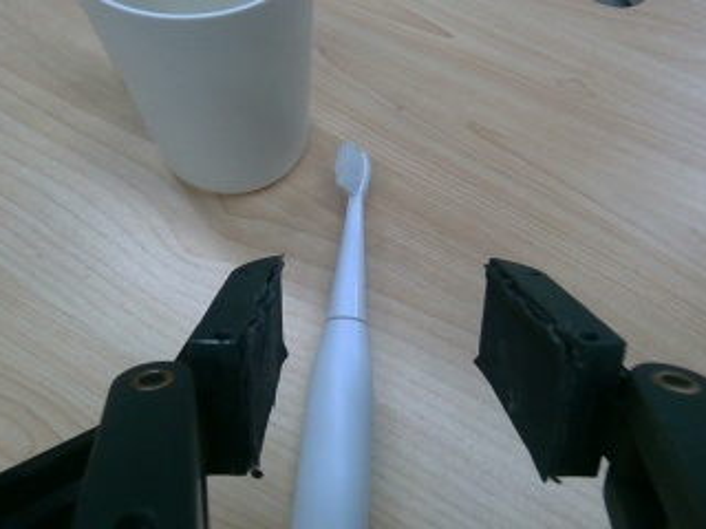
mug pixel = 217,89
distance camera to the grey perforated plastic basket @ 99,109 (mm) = No grey perforated plastic basket in view.
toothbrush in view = Yes.
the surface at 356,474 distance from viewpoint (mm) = 163
